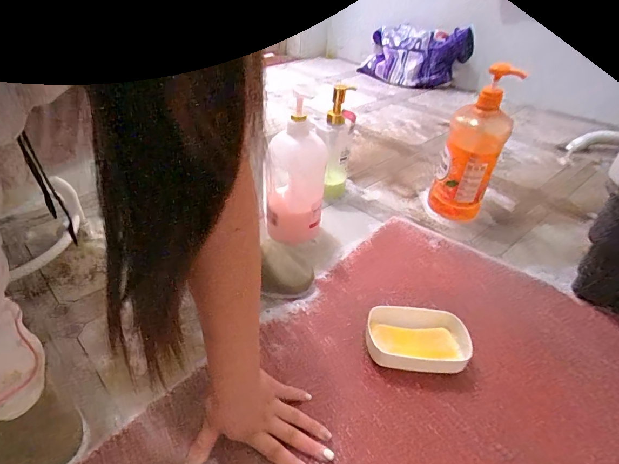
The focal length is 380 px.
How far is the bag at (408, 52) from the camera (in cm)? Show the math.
Opposite edges: (369, 55), (471, 57)
Actual size ≈ 35.4 cm
Size in pixels = √((471 - 369)² + (57 - 55)²) = 102 px
Distance = focal length · actual size / size in pixels = 380 · 35.4 / 102 = 131.9 cm
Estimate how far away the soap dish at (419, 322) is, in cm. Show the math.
Opposite edges: (364, 336), (473, 346)
Actual size ≈ 14.5 cm
Size in pixels = √((473 - 364)² + (346 - 336)²) = 109 px
Distance = focal length · actual size / size in pixels = 380 · 14.5 / 109 = 50.6 cm
